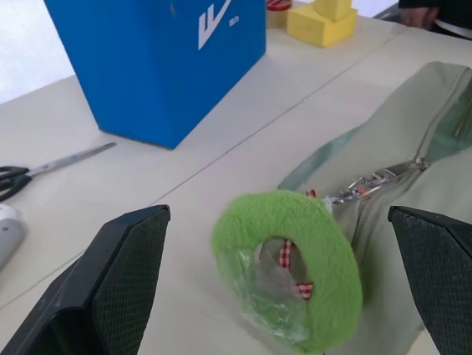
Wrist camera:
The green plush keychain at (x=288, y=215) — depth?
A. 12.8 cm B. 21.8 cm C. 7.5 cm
A
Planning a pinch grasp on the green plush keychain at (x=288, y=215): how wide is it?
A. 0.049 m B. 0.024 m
A
